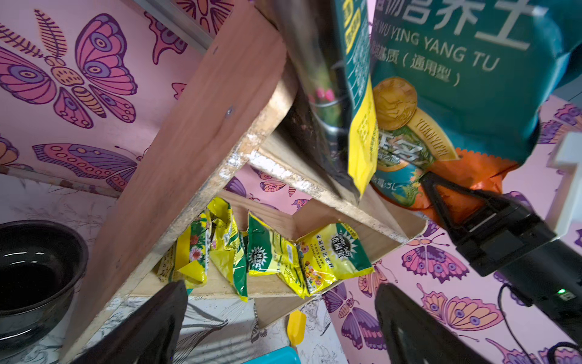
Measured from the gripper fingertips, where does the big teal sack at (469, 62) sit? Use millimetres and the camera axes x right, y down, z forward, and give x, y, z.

145, -134, 61

